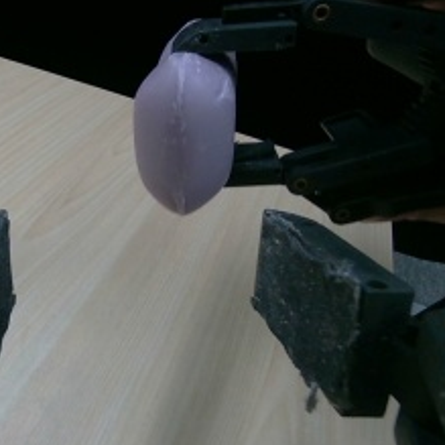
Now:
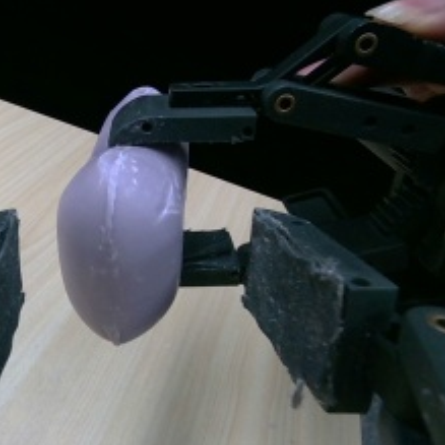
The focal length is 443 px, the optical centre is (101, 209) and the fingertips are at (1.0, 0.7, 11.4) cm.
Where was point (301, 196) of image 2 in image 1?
[338, 117]
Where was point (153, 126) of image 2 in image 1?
[209, 39]
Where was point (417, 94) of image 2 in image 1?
[440, 7]
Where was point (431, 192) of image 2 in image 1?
out of view
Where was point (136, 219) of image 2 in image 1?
[200, 97]
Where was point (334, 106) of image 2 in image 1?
[364, 13]
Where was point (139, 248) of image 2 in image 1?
[202, 121]
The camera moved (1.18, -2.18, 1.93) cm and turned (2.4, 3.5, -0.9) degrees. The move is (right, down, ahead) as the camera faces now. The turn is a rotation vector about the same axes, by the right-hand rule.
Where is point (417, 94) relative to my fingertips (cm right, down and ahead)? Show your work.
In image 1: (440, 7)
Lens distortion: small
Without the rotation = (440, 7) rotated by (-2.4, -3.5, 0.9) degrees = (396, 42)
Shift in y = 42 - 94 = -52 px
Pixels from centre = 42 - 209 = -167 px
Depth = (focal length * move down - pixels from centre * move ahead) / shift = (443 * (-2.18) - (-167) * 1.93) / (-52) = (-965.74 - (-322.31)) / (-52) = -643.43 / (-52) = 12.4 cm
Right of the camera ≈ 9.0 cm
Down from the camera ≈ -3.3 cm
From the fingertips = (right, down, depth) - fingertips = (9.0, -3.3, 12.4) - (1.0, 0.7, 11.4) = (8.0, -4.0, 1.0) cm
Would the fingertips close on that exact spot? no
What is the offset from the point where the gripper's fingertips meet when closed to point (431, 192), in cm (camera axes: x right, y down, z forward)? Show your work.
In image 1: out of view, so can't triangulate
Depth by eye ≈ 12.7 cm
Right of the camera = (x - centre x) * depth / focal length = (431 - 101) * 12.7 / 443 = 9.5 cm
Down from the camera = (y - centre y) * depth / focal length = (192 - 209) * 12.7 / 443 = -0.5 cm
From the fingertips = (right, down, depth) - fingertips = (9.5, -0.5, 12.7) - (1.0, 0.7, 11.4) = (8.5, -1.2, 1.3) cm
Would the fingertips close on that exact spot? no
